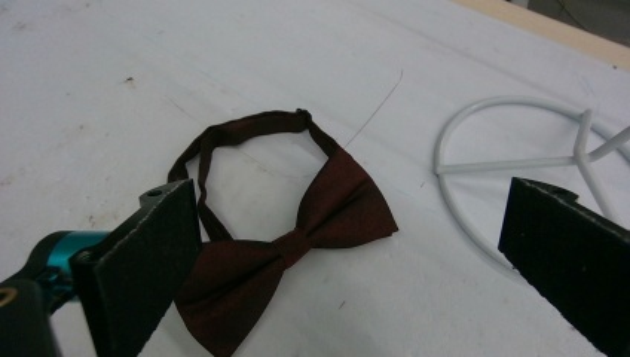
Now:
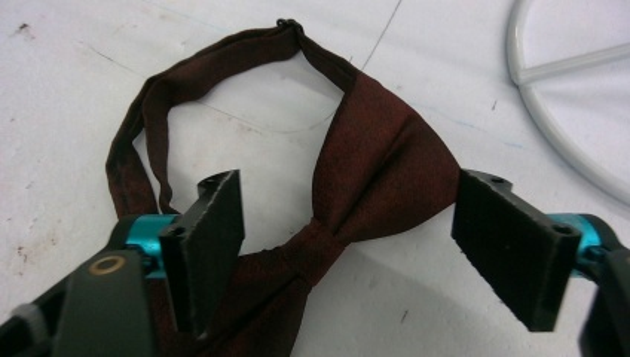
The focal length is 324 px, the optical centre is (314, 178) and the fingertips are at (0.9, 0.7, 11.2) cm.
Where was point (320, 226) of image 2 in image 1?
[299, 230]
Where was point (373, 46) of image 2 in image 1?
[353, 135]
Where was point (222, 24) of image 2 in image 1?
[260, 103]
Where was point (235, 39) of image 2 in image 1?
[269, 114]
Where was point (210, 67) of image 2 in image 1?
[248, 127]
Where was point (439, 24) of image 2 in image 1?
[397, 130]
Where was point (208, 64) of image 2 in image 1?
[248, 125]
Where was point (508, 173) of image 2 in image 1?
[424, 226]
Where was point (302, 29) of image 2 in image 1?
[311, 116]
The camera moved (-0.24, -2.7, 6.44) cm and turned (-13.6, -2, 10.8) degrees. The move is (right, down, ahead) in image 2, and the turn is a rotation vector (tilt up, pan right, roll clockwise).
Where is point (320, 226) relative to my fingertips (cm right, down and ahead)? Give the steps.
In image 1: (299, 230)
Lens distortion: small
With the camera's turn undone = (299, 230) rotated by (13.6, 2, -10.8) degrees = (313, 154)
Parallax in y = 154 − 226 = -72 px
Pixels from centre = 154 − 178 = -24 px
Depth = (focal length × move down − pixels from centre × move ahead) ÷ parallax = (324 × (-2.7) − (-24) × 6.44) ÷ (-72) = (-874.8 − (-154.56)) ÷ (-72) = -720.24 ÷ (-72) = 10.0 cm
Right of the camera = (x − centre x) × depth ÷ focal length = (320 − 314) × 10.0 ÷ 324 = 0.2 cm
Down from the camera = (y − centre y) × depth ÷ focal length = (226 − 178) × 10.0 ÷ 324 = 1.5 cm
Offset = (right, down, depth) − fingertips = (0.2, 1.5, 10.0) − (0.9, 0.7, 11.2) = (-0.7, 0.8, -1.2) cm
Is that point where the fingertips would close? yes
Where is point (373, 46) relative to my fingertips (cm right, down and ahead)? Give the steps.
In image 1: (353, 135)
Lens distortion: small
With the camera's turn undone = (353, 135) rotated by (13.6, 2, -10.8) degrees = (350, 44)
Parallax in x = 350 − 373 = -23 px
Pixels from centre = 350 − 314 = 36 px
Depth = (focal length × move right − pixels from centre × move ahead) ÷ parallax = (324 × (-0.24) − 36 × 6.44) ÷ (-23) = (-77.76 − 231.84) ÷ (-23) = -309.6 ÷ (-23) = 13.5 cm
Right of the camera = (x − centre x) × depth ÷ focal length = (373 − 314) × 13.5 ÷ 324 = 2.5 cm
Down from the camera = (y − centre y) × depth ÷ focal length = (46 − 178) × 13.5 ÷ 324 = -5.5 cm
Offset = (right, down, depth) − fingertips = (2.5, -5.5, 13.5) − (0.9, 0.7, 11.2) = (1.6, -6.2, 2.3) cm
Is that point where the fingertips would close? no
